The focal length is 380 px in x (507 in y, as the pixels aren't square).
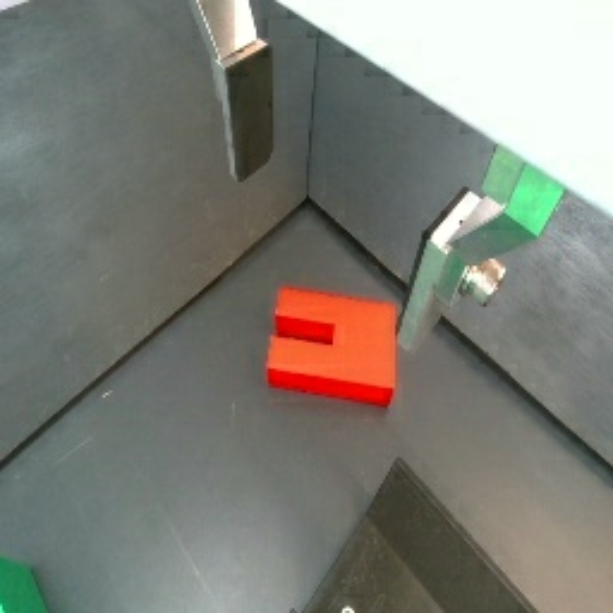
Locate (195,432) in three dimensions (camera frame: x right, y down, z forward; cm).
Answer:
(-8.2, 7.3, 29.6)

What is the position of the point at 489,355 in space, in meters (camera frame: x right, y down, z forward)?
(0.161, 0.030, 0.316)

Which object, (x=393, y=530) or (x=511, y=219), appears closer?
(x=511, y=219)

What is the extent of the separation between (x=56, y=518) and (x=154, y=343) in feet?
0.396

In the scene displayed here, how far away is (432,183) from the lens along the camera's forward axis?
0.342m

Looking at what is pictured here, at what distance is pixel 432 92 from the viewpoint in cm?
7.2

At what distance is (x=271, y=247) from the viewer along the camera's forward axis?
38.6cm

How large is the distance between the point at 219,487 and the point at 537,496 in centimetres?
23.5

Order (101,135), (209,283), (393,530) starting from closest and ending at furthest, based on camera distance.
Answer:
(393,530)
(101,135)
(209,283)

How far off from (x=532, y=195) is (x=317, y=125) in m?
0.342

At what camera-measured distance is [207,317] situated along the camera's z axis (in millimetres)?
347

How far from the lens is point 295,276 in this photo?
36.9cm

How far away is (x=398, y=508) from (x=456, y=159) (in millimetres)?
229

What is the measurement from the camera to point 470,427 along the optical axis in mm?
299

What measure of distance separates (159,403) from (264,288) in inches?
4.83

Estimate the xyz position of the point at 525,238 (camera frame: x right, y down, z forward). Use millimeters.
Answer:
(57, -13, 94)

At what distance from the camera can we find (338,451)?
290 mm

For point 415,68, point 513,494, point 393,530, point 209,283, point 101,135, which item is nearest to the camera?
point 415,68

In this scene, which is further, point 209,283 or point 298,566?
point 209,283

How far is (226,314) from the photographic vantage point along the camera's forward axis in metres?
0.348

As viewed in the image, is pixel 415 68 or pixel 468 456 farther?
pixel 468 456

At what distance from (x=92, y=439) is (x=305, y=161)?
283mm

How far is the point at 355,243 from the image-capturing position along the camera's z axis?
1.279 feet
